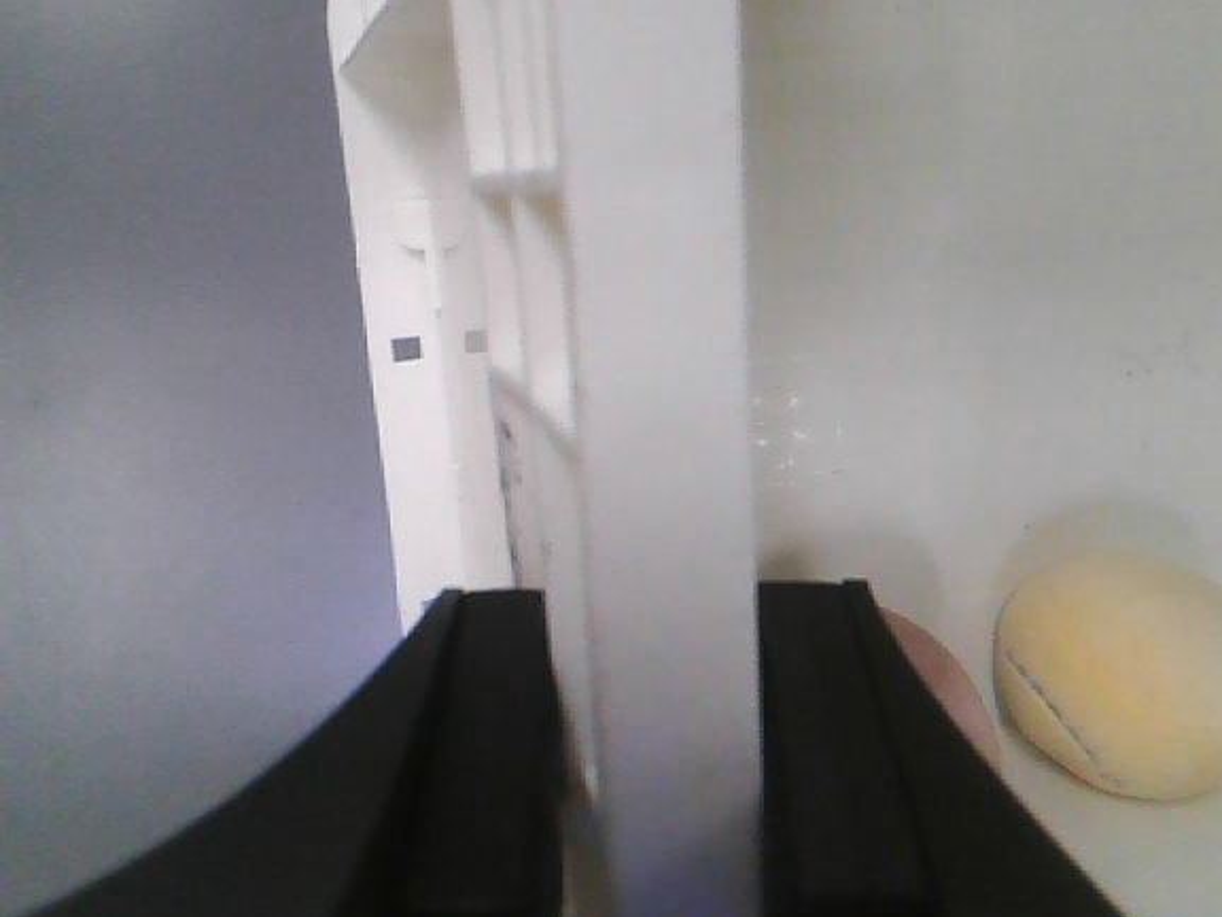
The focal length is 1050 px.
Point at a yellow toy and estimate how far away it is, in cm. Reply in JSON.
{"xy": [1144, 671], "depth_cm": 30.4}
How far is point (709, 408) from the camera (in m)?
0.075
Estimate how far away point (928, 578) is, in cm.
35.6
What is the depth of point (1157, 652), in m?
0.307
